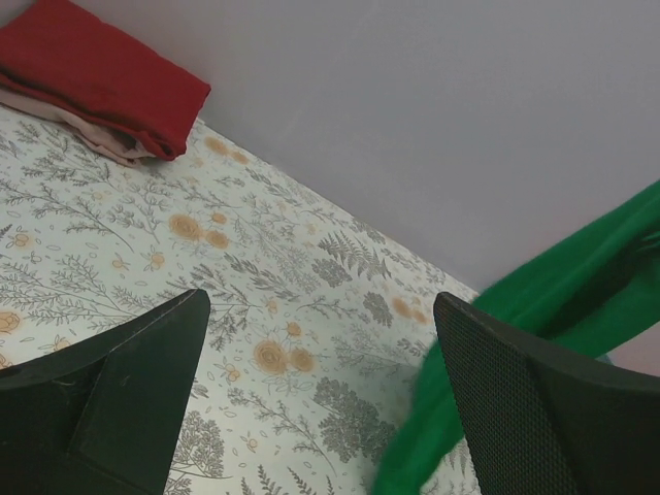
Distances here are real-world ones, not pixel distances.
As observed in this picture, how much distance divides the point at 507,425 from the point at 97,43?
0.624 meters

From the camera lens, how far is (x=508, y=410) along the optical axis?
9.0 centimetres

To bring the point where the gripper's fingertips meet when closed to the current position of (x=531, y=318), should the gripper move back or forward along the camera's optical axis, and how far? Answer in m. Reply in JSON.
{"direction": "forward", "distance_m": 0.141}

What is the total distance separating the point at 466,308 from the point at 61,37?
1.934ft

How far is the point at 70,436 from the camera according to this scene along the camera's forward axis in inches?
2.80

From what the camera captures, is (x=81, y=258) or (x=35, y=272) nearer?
(x=35, y=272)

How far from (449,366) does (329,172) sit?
2.076 ft

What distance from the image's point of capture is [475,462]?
10.9cm

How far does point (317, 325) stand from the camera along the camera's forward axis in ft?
1.652

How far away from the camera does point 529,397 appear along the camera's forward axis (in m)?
0.080

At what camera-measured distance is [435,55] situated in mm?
610

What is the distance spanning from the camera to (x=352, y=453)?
1.347 ft

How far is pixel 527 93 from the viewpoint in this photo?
25.45 inches

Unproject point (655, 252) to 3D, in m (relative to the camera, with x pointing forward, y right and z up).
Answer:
(0.250, 0.209, -0.001)

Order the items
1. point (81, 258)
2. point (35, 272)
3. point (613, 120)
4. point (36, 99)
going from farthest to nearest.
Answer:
point (613, 120) → point (36, 99) → point (81, 258) → point (35, 272)

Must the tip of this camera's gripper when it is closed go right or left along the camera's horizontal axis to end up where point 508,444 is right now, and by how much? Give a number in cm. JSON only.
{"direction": "right", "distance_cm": 4.3}

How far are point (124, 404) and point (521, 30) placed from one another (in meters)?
0.701

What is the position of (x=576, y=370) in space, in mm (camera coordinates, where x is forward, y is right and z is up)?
(77, 49, -23)

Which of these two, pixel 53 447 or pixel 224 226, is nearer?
pixel 53 447

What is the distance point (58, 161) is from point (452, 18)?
54.8cm

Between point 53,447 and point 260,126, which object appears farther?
point 260,126

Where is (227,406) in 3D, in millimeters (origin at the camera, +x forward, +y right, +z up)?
(362, -85, -140)

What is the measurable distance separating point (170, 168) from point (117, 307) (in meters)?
0.229

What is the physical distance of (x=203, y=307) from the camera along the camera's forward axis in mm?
148

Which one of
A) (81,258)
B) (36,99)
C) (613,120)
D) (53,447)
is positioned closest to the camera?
(53,447)

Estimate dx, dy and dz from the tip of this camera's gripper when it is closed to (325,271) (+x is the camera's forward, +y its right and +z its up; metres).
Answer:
(0.437, 0.006, -0.011)

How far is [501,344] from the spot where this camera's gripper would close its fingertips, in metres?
0.071
